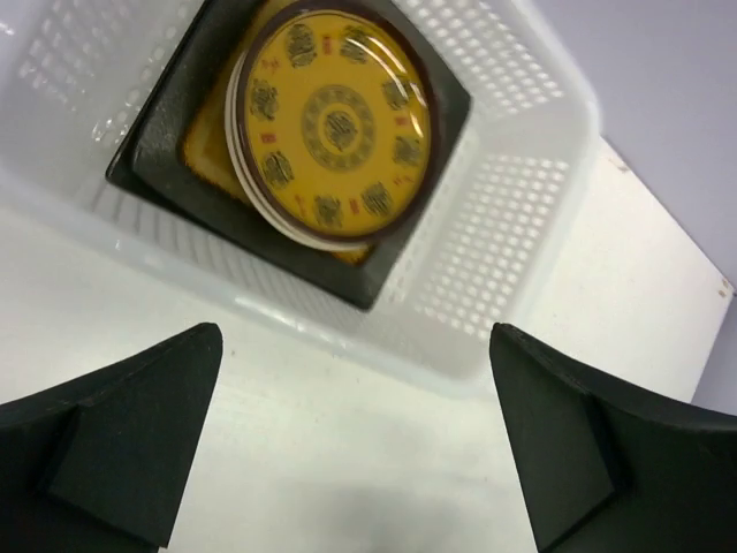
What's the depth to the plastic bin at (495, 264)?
Around 14.7 inches.
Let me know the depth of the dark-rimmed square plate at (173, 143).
The camera is 10.3 inches from the dark-rimmed square plate at (173, 143).
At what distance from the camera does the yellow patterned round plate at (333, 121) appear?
It's 11.4 inches away.
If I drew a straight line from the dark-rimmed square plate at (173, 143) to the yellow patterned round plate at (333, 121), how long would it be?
Around 3.9 inches, point to point.
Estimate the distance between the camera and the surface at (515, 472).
I'd estimate 22.0 inches.
